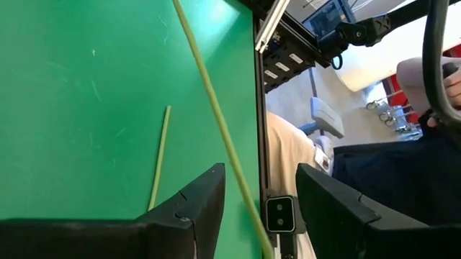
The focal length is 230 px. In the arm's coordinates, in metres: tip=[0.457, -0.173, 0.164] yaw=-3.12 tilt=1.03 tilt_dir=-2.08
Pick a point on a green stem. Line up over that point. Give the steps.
Green stem: pixel (223, 129)
Spot straight below the gripper: (131, 214)
Error right in the image ~ 0.102 m
Error up in the image ~ 0.124 m
Image right, in the arm's axes = (cos(yaw), sin(yaw)) = (cos(-3.12), sin(-3.12)) = (-1.000, -0.022)
Image up, in the arm's axes = (-sin(yaw), cos(yaw)) = (0.022, -1.000)
Move = error right * image right + error up * image up = 0.102 * (-1.000, -0.022) + 0.124 * (0.022, -1.000) = (-0.099, -0.126) m
Goal = tip + move = (0.457, -0.173) + (-0.099, -0.126) = (0.358, -0.299) m
Distance to move = sqrt((-0.099)**2 + (-0.126)**2) = 0.160 m
Lined up before moving (within 0.02 m)? 0.160 >= 0.02, so no
